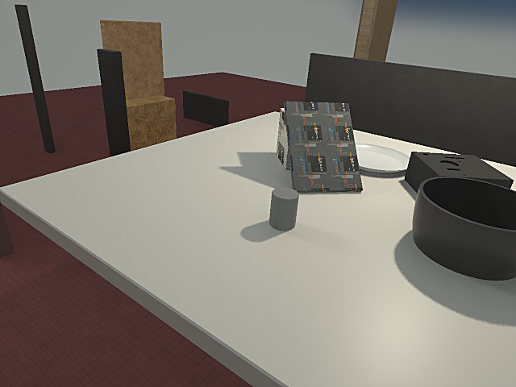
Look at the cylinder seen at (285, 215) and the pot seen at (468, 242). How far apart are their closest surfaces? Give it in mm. 165
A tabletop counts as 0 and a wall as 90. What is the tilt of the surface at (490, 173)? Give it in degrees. 0
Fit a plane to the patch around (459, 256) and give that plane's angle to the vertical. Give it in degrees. 10
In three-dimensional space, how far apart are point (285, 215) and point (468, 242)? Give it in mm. 232
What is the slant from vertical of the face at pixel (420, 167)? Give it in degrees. 0
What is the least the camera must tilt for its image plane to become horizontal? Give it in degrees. 64
